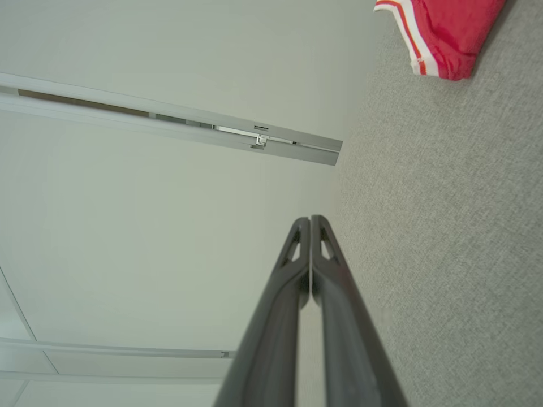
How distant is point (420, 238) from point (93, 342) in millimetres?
1316

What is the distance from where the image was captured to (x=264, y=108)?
696 mm

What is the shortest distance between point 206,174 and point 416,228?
0.638 metres

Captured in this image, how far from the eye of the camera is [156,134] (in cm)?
70.2

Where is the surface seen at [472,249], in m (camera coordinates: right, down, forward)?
(0.119, 0.027, 0.153)

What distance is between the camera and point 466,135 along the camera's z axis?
0.550ft

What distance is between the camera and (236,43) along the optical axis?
2.028 feet

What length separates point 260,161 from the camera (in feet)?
2.490

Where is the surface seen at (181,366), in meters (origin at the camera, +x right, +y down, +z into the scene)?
(-0.383, 0.698, 1.225)

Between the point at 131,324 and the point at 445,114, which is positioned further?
the point at 131,324

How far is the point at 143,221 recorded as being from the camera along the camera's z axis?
83.2 centimetres

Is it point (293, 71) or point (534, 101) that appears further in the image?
point (293, 71)

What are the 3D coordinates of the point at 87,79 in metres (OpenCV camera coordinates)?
(-0.405, -0.274, 0.643)

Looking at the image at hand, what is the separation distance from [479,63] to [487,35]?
1.7cm

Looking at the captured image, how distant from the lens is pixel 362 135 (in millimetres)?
337

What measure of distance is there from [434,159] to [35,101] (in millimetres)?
816

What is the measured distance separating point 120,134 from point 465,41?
2.381 feet

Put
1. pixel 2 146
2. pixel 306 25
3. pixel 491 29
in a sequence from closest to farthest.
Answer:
pixel 491 29
pixel 306 25
pixel 2 146

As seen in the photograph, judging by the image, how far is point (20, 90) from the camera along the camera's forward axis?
643 millimetres

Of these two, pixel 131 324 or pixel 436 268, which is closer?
pixel 436 268

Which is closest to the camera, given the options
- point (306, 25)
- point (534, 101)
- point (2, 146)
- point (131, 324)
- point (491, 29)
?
point (534, 101)

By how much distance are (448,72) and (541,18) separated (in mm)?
52

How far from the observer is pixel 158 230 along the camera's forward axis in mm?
854
